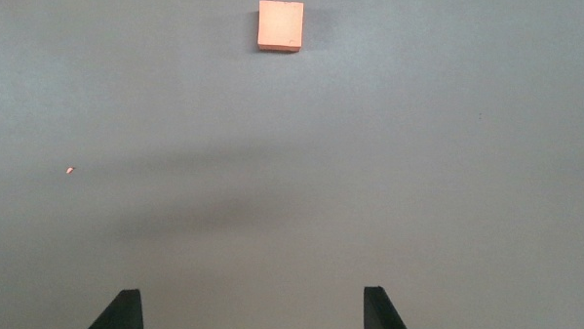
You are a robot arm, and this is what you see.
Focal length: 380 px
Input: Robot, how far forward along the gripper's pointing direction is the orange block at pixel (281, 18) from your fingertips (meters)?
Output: about 0.390 m
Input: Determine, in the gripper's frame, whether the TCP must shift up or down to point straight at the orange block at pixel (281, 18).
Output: up
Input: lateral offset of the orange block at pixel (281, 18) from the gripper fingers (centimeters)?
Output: right by 1.8 cm
